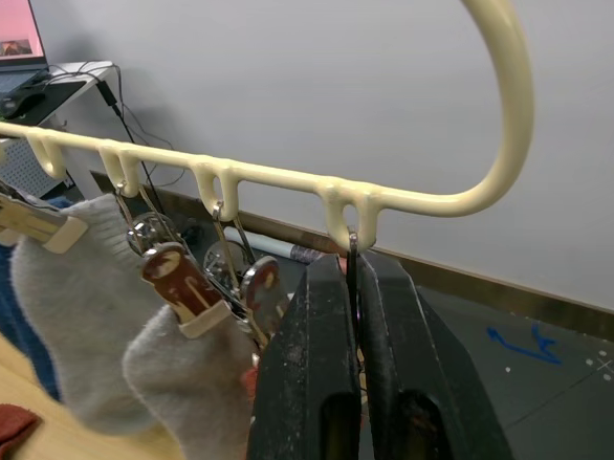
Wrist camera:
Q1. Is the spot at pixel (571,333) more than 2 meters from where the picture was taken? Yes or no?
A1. no

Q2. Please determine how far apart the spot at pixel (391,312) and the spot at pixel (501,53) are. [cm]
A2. 5.0 centimeters

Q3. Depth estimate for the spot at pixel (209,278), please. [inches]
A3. 6.3 inches

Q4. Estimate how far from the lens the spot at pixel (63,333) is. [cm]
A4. 22.4 centimeters

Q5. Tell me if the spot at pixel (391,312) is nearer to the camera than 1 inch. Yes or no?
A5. no

